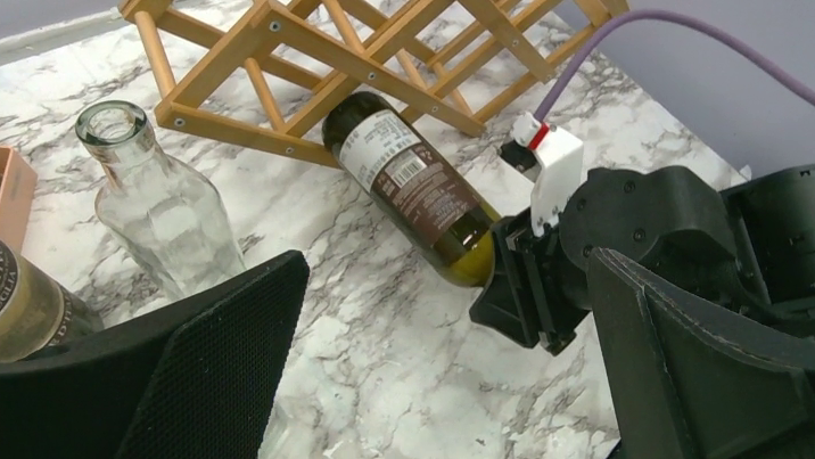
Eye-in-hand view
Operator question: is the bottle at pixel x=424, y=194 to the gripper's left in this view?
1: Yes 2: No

1

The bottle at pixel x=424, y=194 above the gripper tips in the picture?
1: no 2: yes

2

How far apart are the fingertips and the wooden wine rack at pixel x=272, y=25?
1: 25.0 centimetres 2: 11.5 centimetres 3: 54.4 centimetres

1

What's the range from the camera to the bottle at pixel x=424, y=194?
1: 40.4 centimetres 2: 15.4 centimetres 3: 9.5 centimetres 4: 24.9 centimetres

1

